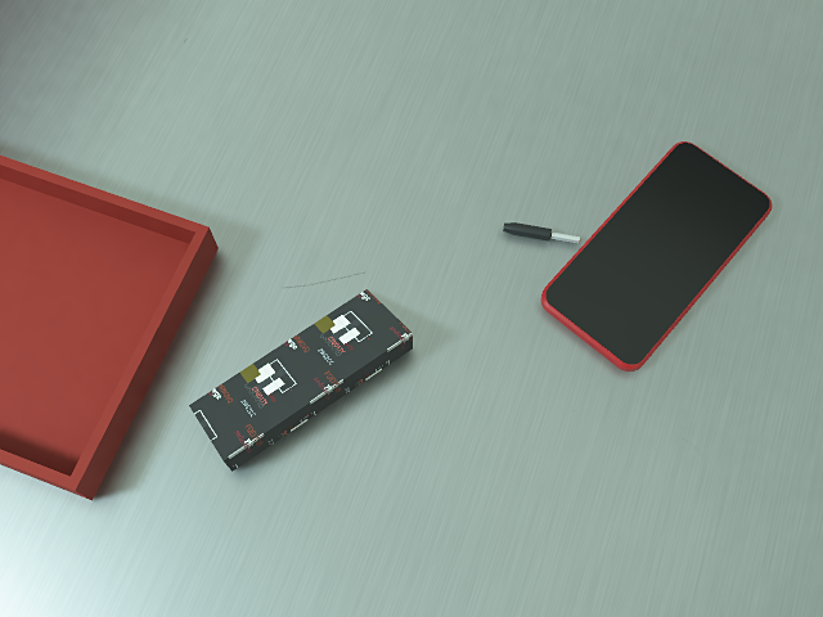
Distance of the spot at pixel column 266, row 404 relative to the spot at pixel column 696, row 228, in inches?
10.7

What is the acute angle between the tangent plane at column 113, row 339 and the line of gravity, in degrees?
90

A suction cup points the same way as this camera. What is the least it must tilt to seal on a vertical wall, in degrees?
68

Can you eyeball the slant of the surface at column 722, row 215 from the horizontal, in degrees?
0

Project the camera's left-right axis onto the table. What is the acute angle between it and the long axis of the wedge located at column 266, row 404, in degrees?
36

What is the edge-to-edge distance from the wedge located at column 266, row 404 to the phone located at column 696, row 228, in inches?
3.2

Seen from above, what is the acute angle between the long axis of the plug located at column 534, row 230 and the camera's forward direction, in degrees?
79

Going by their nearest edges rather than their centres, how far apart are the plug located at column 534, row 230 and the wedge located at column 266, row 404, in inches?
3.4

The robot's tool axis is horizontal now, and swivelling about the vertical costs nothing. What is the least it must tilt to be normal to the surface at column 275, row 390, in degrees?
61

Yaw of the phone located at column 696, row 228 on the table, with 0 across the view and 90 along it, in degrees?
48

